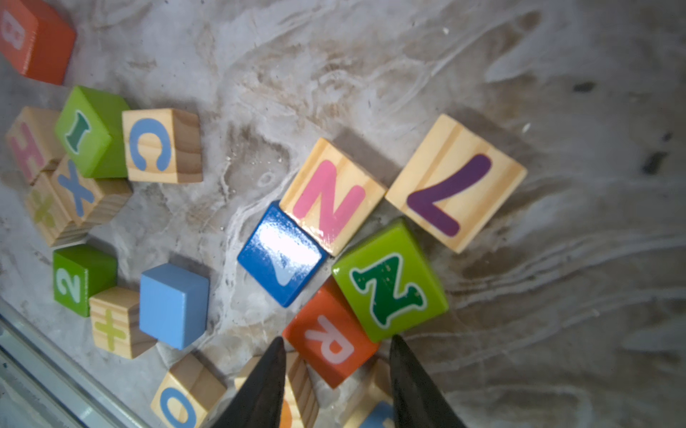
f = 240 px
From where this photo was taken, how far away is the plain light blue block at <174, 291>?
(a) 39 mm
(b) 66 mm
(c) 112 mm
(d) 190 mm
c
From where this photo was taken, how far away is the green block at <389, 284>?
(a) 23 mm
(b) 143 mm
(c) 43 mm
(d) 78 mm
d
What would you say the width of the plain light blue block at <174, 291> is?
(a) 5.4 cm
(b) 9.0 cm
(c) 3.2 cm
c
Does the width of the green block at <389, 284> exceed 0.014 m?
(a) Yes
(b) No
a
